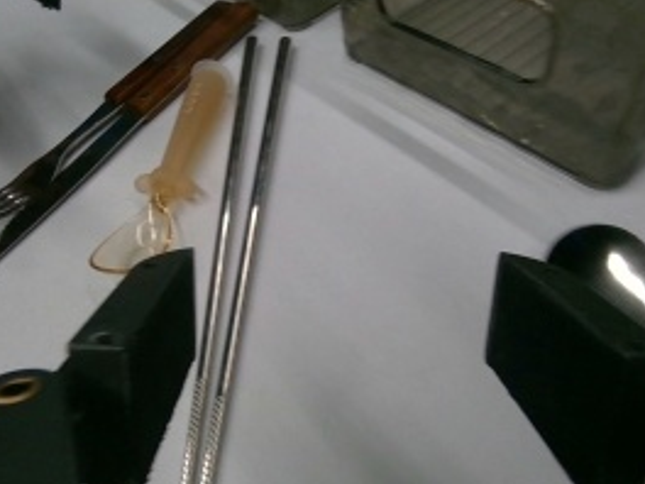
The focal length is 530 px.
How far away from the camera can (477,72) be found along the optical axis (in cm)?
21.2

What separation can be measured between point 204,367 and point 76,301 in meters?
0.07

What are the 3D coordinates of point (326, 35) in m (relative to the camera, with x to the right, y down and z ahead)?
(0.002, -0.113, 0.291)

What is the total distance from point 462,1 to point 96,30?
0.25 meters

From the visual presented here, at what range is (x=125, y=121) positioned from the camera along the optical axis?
262 millimetres

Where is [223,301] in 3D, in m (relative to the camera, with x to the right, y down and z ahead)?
(-0.037, 0.022, 0.194)

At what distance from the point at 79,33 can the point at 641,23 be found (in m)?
0.32

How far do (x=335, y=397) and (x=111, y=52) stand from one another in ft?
0.85

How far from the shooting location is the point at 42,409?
61mm

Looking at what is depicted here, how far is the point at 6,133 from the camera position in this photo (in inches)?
11.04

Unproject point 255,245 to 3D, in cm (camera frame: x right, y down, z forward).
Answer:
(-2.7, 0.2, 20.8)

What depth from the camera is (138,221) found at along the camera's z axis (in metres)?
0.22

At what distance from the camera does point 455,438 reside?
15.4 cm

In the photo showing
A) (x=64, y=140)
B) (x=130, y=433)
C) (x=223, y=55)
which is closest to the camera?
(x=130, y=433)

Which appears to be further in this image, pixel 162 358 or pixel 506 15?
pixel 506 15

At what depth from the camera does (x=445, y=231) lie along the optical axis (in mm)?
200

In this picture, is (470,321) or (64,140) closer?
(470,321)

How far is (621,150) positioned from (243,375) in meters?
0.15

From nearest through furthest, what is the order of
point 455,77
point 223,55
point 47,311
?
point 47,311 < point 455,77 < point 223,55

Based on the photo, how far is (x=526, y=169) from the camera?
212mm

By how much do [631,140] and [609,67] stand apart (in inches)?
1.14

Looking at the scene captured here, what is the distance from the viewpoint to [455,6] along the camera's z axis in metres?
0.20
